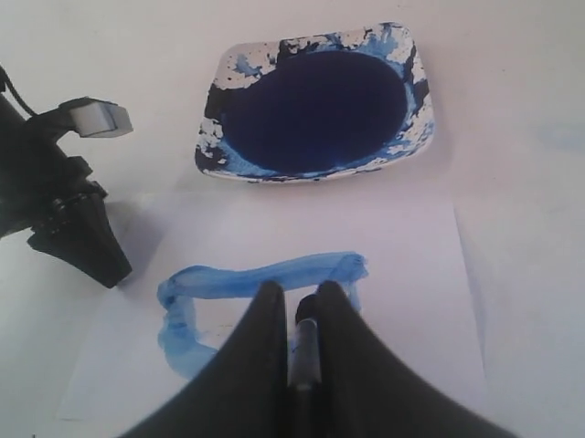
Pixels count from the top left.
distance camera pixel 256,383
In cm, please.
7 cm

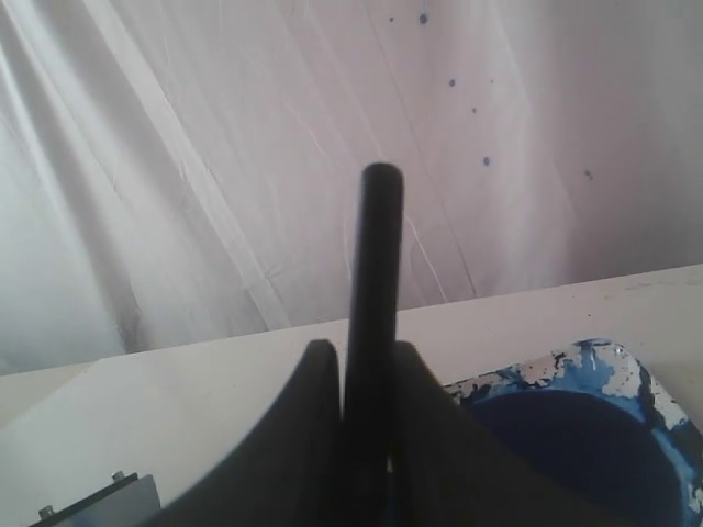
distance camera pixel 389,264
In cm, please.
11 cm

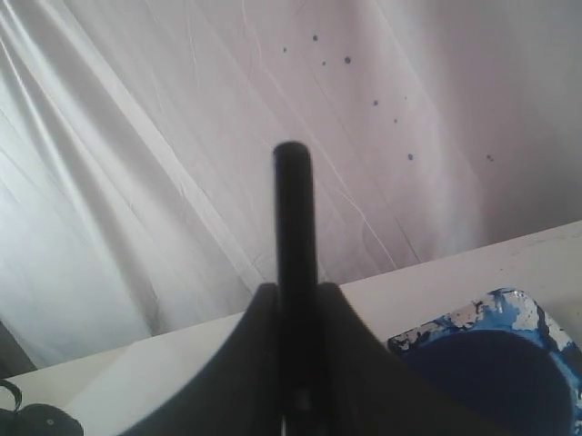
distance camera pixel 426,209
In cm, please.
76 cm

